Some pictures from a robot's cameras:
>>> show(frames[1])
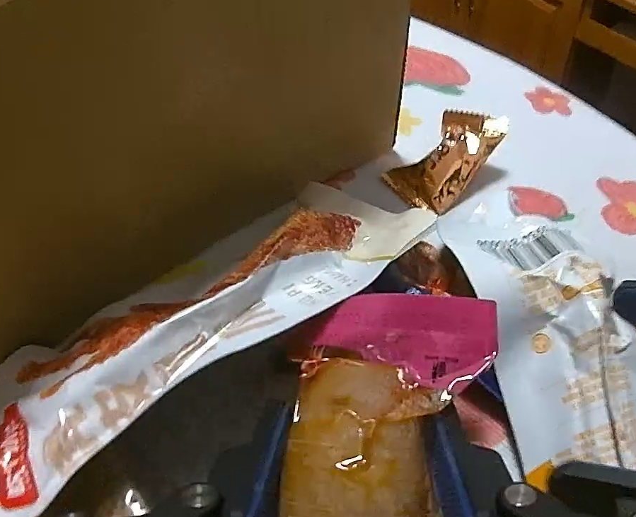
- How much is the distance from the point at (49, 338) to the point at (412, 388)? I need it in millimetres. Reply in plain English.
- Close to 136 millimetres.
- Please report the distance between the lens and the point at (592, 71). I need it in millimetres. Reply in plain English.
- 1078 millimetres.
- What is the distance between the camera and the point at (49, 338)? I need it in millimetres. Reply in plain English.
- The point at (49, 338) sits about 145 millimetres away.
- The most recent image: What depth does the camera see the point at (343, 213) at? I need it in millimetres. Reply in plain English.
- Around 161 millimetres.
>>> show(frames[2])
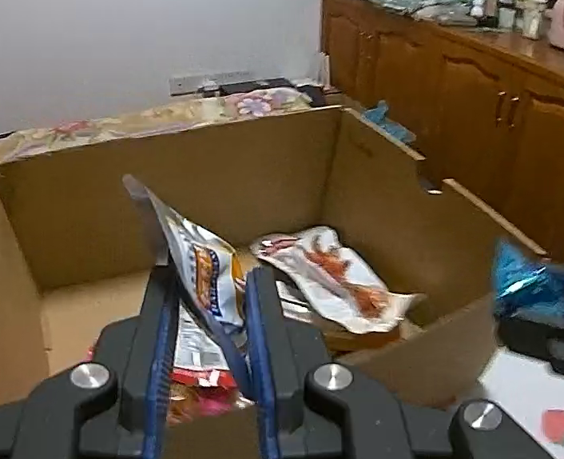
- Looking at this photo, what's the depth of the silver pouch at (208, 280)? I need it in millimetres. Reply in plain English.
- It's about 119 millimetres away.
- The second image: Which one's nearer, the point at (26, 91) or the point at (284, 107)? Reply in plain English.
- The point at (284, 107) is closest.
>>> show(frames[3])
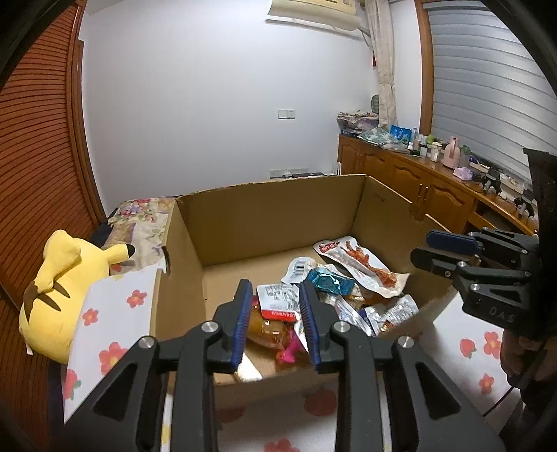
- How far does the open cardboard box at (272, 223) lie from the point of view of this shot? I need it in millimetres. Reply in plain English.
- Maybe 323 millimetres.
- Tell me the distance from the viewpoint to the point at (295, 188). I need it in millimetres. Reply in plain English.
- Approximately 305 millimetres.
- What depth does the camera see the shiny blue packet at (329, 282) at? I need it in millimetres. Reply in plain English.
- Roughly 261 millimetres from the viewpoint.
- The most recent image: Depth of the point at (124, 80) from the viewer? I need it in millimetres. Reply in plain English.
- About 1132 millimetres from the camera.
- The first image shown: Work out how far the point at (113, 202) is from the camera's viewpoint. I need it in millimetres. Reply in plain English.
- I'd say 131 millimetres.
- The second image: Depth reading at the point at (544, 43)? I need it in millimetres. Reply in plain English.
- Around 1480 millimetres.
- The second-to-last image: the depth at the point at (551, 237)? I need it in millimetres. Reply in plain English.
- The depth is 1376 millimetres.
